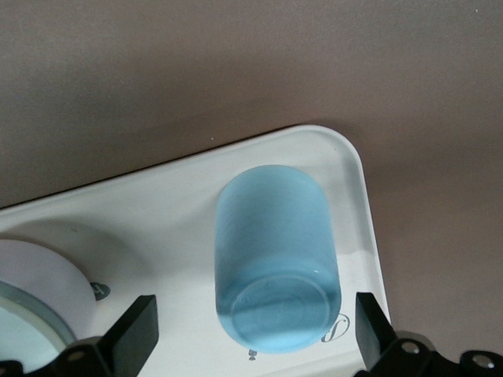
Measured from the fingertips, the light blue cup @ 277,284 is 3.2cm away.
